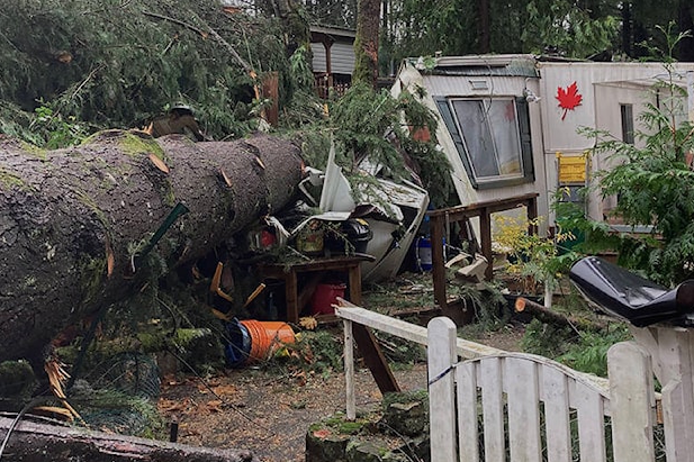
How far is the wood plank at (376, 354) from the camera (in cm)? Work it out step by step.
Opposite edges: (355, 322), (391, 393)
Physical size ≈ 43.3 cm
Apparent size = √((391 - 355)² + (393 - 322)²) = 80 px
Focal length ≈ 730 px
Distance = focal length × physical size / apparent size = 730 × 43.3 / 80 = 395.1 cm
